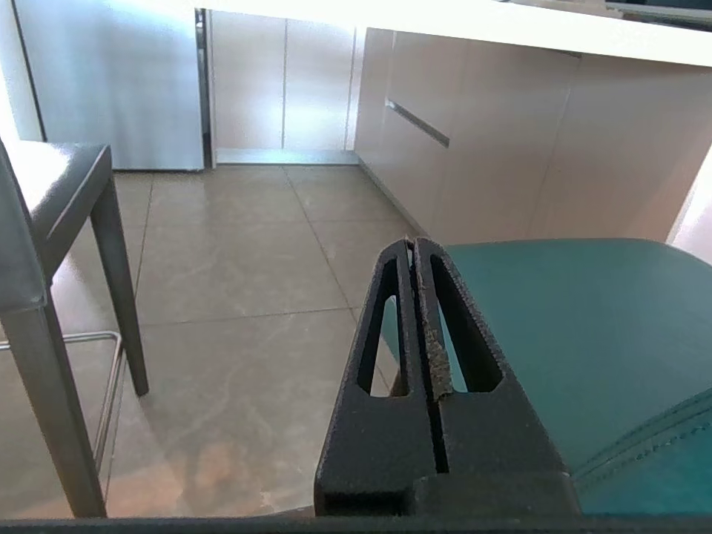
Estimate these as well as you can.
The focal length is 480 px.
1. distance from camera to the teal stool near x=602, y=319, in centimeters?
The teal stool near x=602, y=319 sits about 42.0cm away.
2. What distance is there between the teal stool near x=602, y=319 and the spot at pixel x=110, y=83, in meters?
Around 2.176m.
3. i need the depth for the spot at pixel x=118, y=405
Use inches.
Roughly 43.0in.
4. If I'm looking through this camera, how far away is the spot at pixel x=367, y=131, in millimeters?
Looks like 2328mm.
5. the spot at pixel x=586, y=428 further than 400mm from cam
No
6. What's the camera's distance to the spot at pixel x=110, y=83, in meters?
2.018m from the camera.
